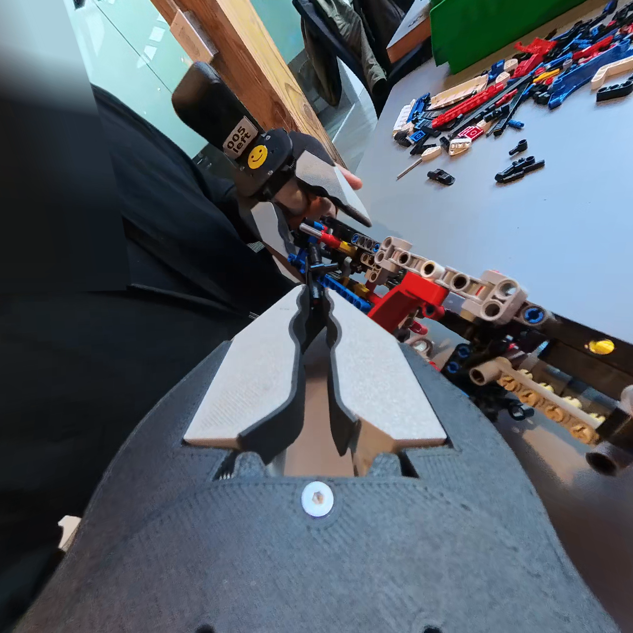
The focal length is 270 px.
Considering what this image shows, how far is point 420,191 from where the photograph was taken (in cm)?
33.7

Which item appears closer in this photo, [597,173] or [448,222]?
[597,173]

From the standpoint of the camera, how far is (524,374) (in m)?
0.104

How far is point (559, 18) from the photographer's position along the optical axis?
0.371 metres

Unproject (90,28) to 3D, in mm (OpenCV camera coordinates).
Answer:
(-1773, -2257, 2084)

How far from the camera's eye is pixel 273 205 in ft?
0.852

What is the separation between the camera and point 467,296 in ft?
0.324

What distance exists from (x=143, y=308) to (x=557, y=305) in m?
0.345

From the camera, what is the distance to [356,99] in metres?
3.619

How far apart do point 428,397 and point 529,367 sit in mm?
62

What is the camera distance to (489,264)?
219 millimetres

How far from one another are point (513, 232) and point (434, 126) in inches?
10.80

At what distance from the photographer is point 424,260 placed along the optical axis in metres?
0.120

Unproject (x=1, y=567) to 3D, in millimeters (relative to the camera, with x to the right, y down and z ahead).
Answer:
(-205, 164, 173)

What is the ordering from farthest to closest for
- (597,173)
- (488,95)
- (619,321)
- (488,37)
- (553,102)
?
1. (488,37)
2. (488,95)
3. (553,102)
4. (597,173)
5. (619,321)

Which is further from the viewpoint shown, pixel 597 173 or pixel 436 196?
pixel 436 196

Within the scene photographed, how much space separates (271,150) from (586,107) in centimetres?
30.2
